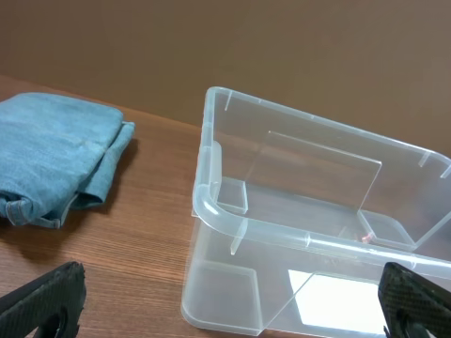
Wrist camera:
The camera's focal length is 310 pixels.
**Question:** After flipping this image so left swaps with right, is the blue garment @ (25,155) on the right or left?
**Answer:** right

**Question:** In a list sorted by decreasing x-coordinate, would an object exactly at the image centre come after or before the blue garment @ (25,155)?
**Answer:** before

